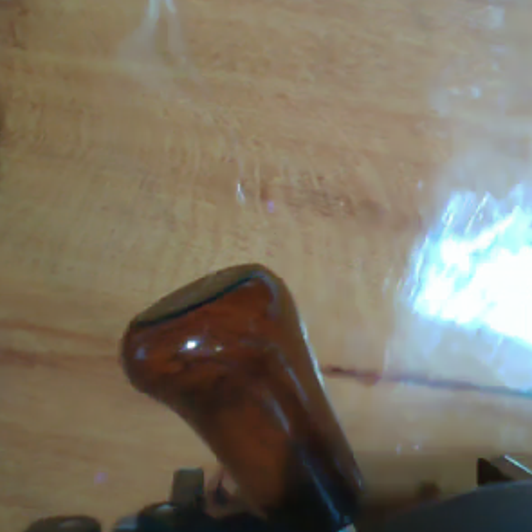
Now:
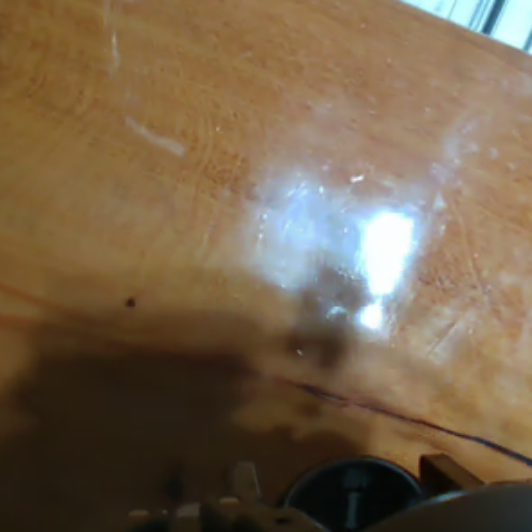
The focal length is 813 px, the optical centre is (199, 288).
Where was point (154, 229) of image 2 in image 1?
[160, 244]
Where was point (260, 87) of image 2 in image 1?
[234, 90]
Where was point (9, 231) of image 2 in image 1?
[35, 275]
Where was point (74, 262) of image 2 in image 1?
[95, 290]
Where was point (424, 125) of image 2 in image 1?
[399, 83]
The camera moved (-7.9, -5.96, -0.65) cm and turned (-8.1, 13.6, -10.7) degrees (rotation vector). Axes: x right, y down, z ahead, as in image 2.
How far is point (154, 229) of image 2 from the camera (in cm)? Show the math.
Match in image 1: (160, 244)
Lens distortion: small
Corrected for the turn = (160, 244) rotated by (8.1, -13.6, 10.7) degrees = (-21, 97)
Parallax in x = -21 - 154 = -175 px
Pixels from centre = -21 - 199 = -220 px
Depth = (focal length * move right - pixels from centre * move ahead) / parallax = (813 * (-7.9) - (-220) * (-0.65)) / (-175) = (-6422.7 - 143) / (-175) = -6565.7 / (-175) = 37.5 cm
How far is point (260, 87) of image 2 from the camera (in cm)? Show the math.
Match in image 1: (234, 90)
Lens distortion: small
Corrected for the turn = (234, 90) rotated by (8.1, -13.6, 10.7) degrees = (87, -48)
Parallax in x = 87 - 260 = -173 px
Pixels from centre = 87 - 199 = -112 px
Depth = (focal length * move right - pixels from centre * move ahead) / parallax = (813 * (-7.9) - (-112) * (-0.65)) / (-173) = (-6422.7 - 72.8) / (-173) = -6495.5 / (-173) = 37.5 cm
